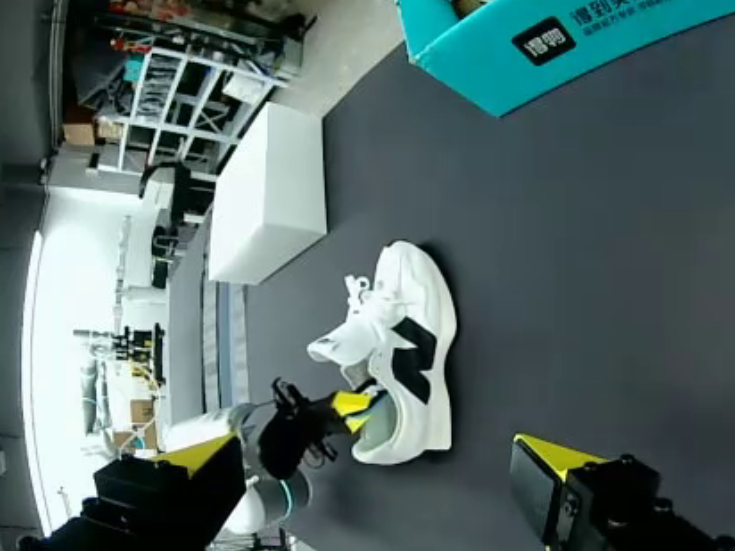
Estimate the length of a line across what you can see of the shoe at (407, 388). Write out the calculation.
True span ≈ 24.2 cm
Opposite edges: (360, 279), (435, 450)
Apparent span = sqrt((435 - 360)^2 + (450 - 279)^2) = 187 px
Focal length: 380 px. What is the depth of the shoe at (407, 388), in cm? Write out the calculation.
Distance = focal length * true span / apparent span = 380 * 24.2 / 187 = 49.2 cm
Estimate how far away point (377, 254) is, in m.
0.61
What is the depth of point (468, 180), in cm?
46.8
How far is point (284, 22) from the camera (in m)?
2.97
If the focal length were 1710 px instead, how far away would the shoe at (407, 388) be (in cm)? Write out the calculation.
Distance = focal length * true span / apparent span = 1710 * 24.2 / 187 = 221.3 cm
